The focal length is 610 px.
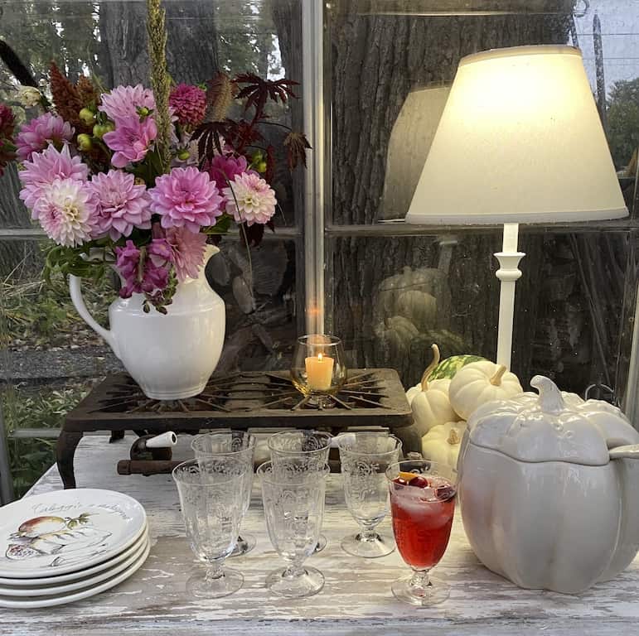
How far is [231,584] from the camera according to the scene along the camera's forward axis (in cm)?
86

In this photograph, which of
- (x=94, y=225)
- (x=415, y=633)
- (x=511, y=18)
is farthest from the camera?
(x=511, y=18)

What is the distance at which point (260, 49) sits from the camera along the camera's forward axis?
142 centimetres

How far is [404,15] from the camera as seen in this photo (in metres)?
1.38

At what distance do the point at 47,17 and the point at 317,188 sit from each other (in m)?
0.73

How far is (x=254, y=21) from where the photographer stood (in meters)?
1.40

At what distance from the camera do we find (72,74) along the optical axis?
1.43 m

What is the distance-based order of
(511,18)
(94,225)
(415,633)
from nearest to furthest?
(415,633) → (94,225) → (511,18)

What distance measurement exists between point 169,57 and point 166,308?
2.30 feet

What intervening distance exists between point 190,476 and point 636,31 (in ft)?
4.46

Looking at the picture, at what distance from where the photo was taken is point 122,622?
0.79 meters

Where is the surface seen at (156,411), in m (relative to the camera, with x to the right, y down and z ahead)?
(-0.30, 0.17, 1.10)

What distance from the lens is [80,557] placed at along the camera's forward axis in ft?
2.77

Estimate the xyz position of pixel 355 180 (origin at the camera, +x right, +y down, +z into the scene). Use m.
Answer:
(0.09, -0.33, 1.46)

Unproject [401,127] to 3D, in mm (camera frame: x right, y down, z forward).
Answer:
(193, -450, 1436)

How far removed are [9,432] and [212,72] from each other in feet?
3.52

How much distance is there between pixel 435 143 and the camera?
1140 mm

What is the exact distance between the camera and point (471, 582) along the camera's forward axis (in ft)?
2.84

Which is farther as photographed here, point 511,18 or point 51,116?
point 511,18

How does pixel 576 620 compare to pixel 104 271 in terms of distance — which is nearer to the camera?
pixel 576 620

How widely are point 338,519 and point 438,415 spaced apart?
32 cm

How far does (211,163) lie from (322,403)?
476 mm
